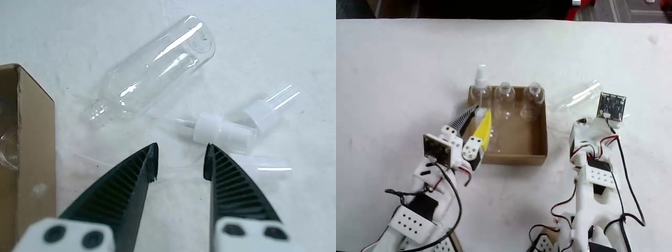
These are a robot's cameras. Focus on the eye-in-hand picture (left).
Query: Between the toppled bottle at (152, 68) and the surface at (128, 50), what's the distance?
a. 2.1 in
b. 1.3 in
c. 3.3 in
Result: b
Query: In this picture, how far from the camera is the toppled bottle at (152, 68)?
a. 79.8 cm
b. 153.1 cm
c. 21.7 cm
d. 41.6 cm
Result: c
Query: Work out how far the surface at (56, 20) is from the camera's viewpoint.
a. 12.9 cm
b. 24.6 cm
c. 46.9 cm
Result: b
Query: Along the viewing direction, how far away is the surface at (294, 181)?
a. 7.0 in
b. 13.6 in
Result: a
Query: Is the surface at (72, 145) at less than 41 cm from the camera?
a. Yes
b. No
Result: a
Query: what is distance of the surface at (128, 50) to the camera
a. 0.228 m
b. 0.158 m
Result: a
